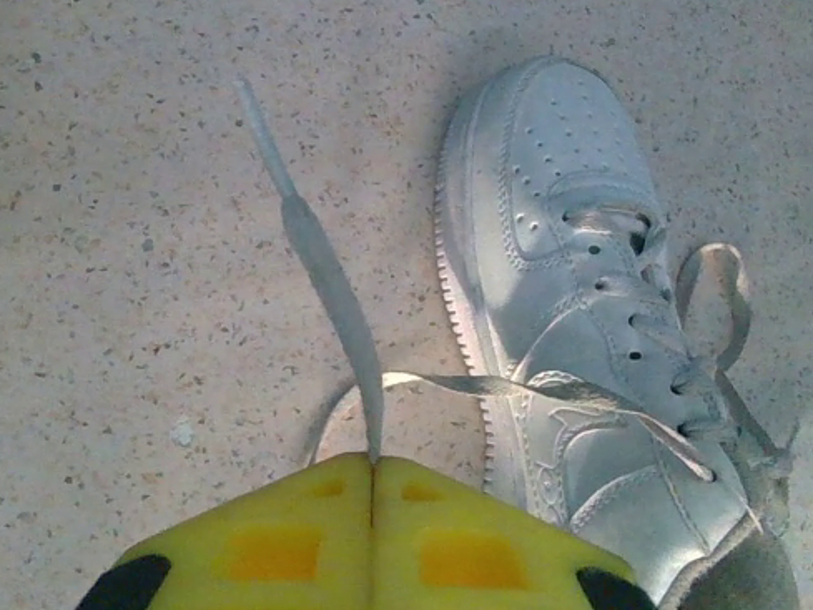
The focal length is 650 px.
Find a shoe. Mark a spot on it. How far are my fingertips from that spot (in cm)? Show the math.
Where the fingertips would meet: pixel (372, 494), depth: about 9.3 cm
Shoe: pixel (624, 439), depth: about 19.5 cm
Ahead = object depth - fingertip depth = 19.5 - 9.3 = 10.2 cm
Right of the fingertips: about 7.8 cm
Down from the fingertips: about 2.1 cm
Total distance = sqrt(ahead^2 + right^2 + down^2) = sqrt(10.2^2 + 7.8^2 + 2.1^2) = 13.0 cm
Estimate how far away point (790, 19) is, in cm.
39.1
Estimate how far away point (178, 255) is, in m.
0.249
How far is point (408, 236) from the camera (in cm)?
28.1
